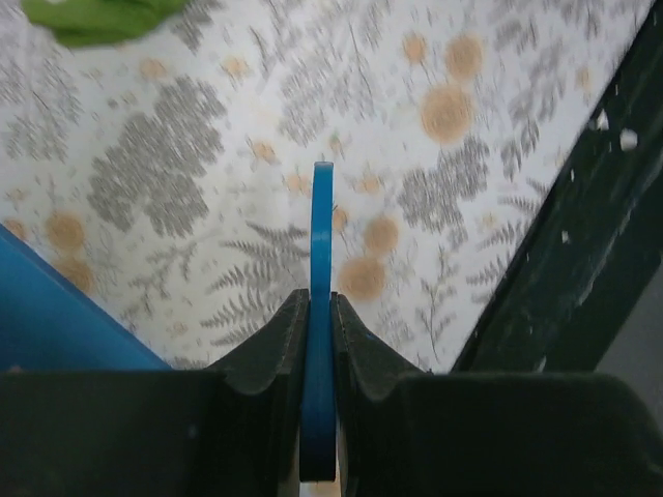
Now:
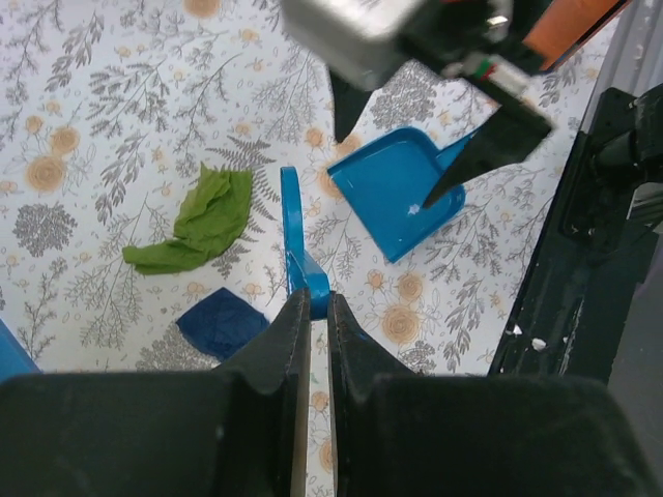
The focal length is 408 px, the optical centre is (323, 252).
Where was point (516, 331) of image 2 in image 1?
[602, 125]
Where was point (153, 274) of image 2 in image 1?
[85, 48]
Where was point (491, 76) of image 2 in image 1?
moved
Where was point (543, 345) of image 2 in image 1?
[634, 144]
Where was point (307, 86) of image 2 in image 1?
out of view
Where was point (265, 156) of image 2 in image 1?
out of view
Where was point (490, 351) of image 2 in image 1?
[563, 152]
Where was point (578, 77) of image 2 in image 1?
out of view
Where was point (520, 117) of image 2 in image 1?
moved
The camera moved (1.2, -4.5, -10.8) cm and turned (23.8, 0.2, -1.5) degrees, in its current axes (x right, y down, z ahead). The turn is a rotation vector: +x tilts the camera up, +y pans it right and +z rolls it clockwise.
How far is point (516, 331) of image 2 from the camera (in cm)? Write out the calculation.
Match in image 1: (602, 125)
Lens distortion: small
Without the rotation = (602, 125) rotated by (-23.8, -0.2, 1.5) degrees = (591, 306)
Disparity in x = 591 - 516 = 75 px
Pixels from centre = 591 - 323 = 268 px
Depth = (focal length * move right - pixels from centre * move ahead) / disparity = (408 * 1.2 - 268 * (-10.8)) / 75 = (489.6 - (-2894.4)) / 75 = 3384 / 75 = 45.1 cm
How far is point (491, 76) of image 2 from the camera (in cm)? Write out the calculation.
Match in image 1: it moved, so can't triangulate
Estimated depth ~ 15.1 cm
